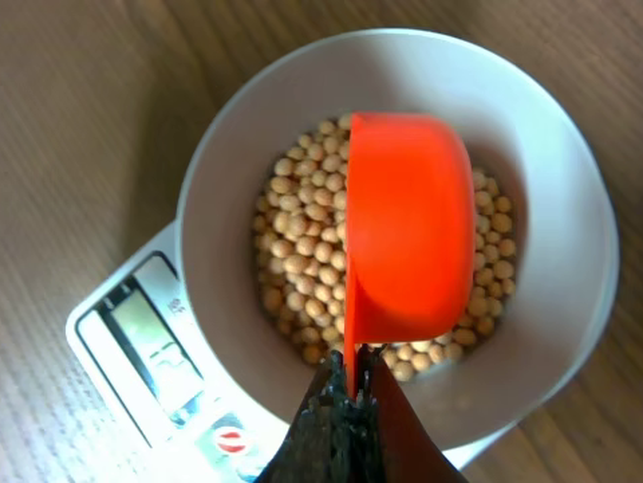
How far does the camera sit from the surface at 95,101, in inches?
Answer: 9.1 inches, roughly.
How far is the surface at 512,344 from me, looking through this camera, in inches?
Answer: Maybe 5.2 inches.
i need the depth for the surface at 430,164
(in inches)
Answer: Around 3.7 inches.
closer to camera: the surface at 318,24 or the surface at 606,379?
Answer: The surface at 606,379, by the look of it.
Which lies at a shorter distance from the camera: the surface at 103,254 or the surface at 328,392?
Answer: The surface at 328,392 sits closer.
